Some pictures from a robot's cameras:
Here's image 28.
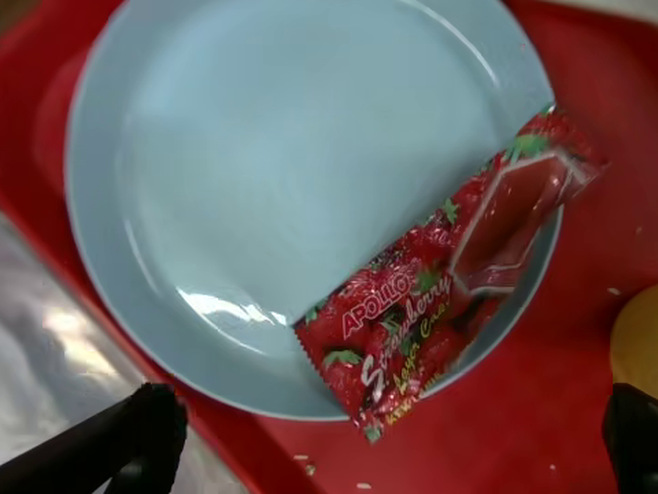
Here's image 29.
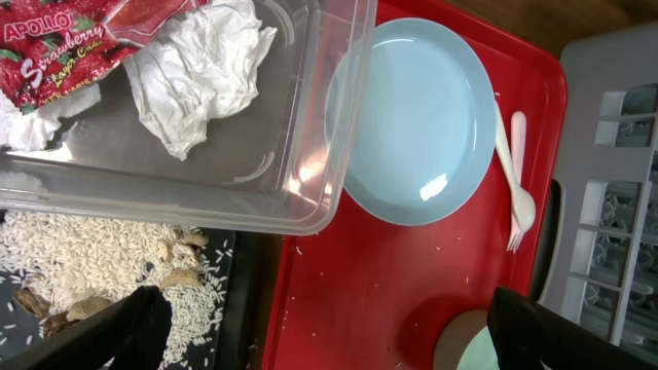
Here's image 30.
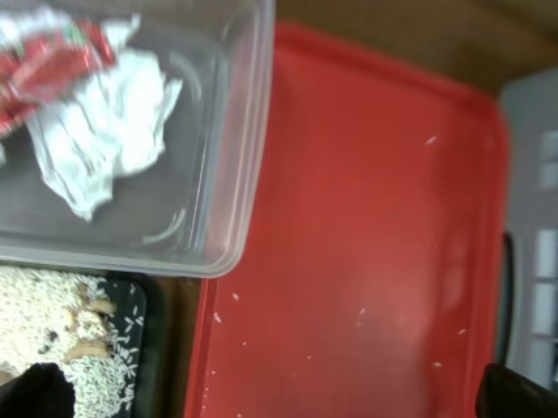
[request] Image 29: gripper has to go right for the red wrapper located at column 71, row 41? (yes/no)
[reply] no
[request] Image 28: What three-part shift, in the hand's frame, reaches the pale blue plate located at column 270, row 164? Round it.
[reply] 5 cm left, 2 cm up and 12 cm forward
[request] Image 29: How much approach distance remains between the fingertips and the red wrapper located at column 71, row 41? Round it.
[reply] 14 cm
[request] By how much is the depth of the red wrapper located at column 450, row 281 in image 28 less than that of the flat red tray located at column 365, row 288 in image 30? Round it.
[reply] 21 cm
